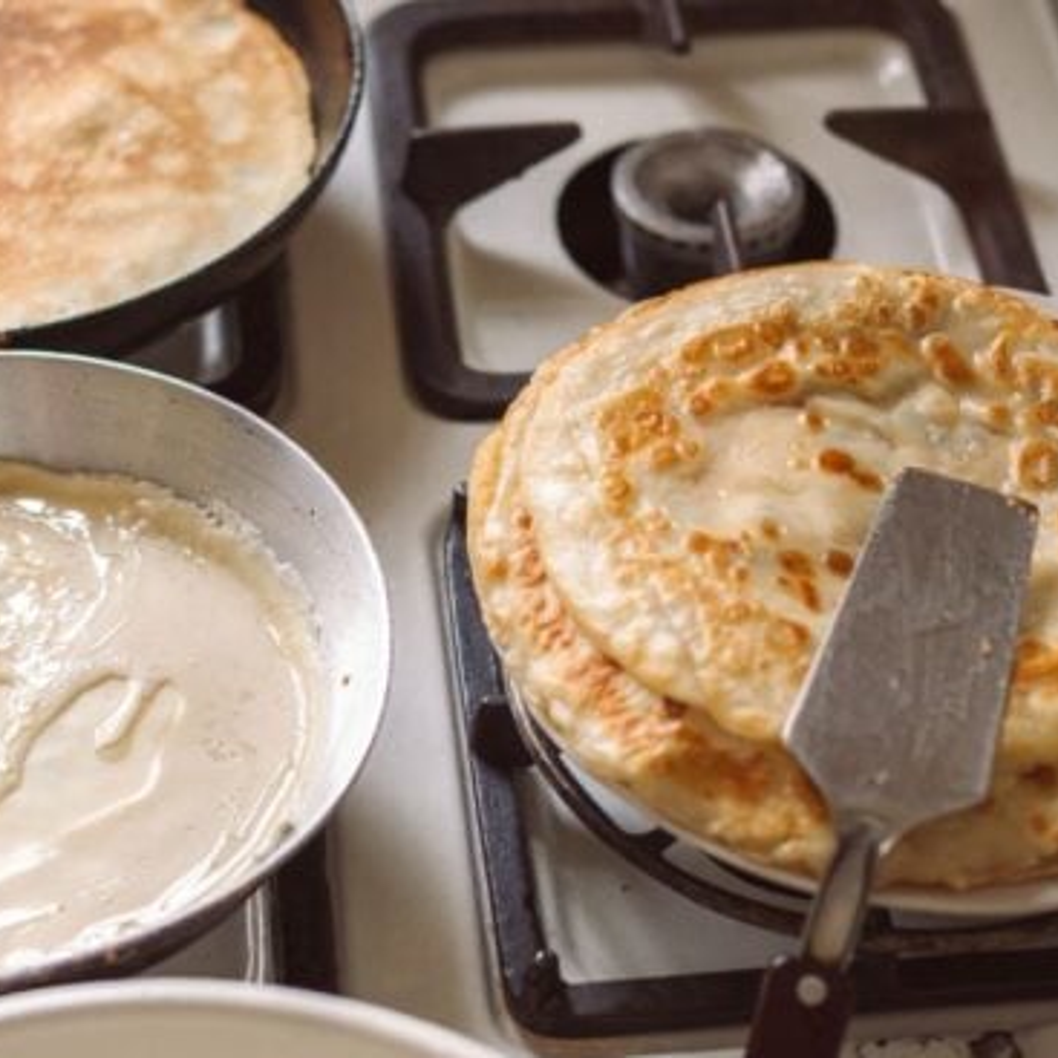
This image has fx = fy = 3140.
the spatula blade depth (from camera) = 787 millimeters
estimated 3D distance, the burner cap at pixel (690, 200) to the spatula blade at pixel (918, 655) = 301 millimeters
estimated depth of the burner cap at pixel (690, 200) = 1051 millimeters
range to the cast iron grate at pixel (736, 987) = 838 millimeters
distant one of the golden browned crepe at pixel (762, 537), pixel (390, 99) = pixel (390, 99)
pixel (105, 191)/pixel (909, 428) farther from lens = pixel (105, 191)
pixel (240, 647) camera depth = 900 millimeters
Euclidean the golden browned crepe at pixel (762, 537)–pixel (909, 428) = 67 millimeters
